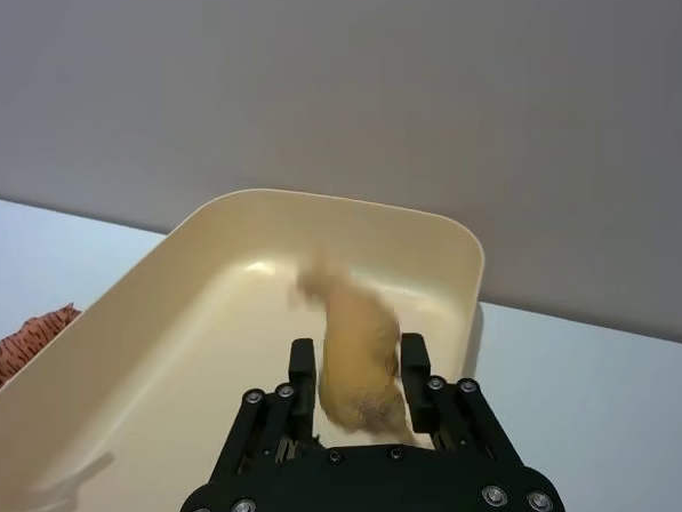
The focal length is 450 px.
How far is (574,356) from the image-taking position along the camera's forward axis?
0.34m

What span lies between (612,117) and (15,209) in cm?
64.9

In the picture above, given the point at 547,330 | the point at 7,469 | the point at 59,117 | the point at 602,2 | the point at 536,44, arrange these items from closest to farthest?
1. the point at 602,2
2. the point at 536,44
3. the point at 7,469
4. the point at 547,330
5. the point at 59,117

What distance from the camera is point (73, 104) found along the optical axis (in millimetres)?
430

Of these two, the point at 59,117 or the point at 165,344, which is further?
the point at 59,117

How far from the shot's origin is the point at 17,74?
1.408 feet

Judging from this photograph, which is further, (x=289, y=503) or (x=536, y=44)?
(x=536, y=44)

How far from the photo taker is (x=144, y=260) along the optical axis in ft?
1.14

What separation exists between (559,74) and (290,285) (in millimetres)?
273

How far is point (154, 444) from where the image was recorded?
31.9 cm

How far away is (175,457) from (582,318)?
329 millimetres

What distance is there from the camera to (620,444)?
286 millimetres

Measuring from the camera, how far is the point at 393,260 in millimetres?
390

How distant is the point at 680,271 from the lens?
302 mm

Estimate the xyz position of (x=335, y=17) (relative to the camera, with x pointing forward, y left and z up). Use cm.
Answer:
(28.0, 0.4, 14.9)

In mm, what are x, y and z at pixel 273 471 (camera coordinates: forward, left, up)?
(111, 17, -53)

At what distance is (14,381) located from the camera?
272 mm

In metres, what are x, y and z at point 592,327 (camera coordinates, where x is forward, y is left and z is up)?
(0.353, -0.200, -0.057)

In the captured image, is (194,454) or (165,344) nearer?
(194,454)

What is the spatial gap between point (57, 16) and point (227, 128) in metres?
0.16

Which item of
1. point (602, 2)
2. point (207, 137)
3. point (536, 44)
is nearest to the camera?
point (602, 2)

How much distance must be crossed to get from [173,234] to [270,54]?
0.16 m

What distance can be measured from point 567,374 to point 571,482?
79 mm
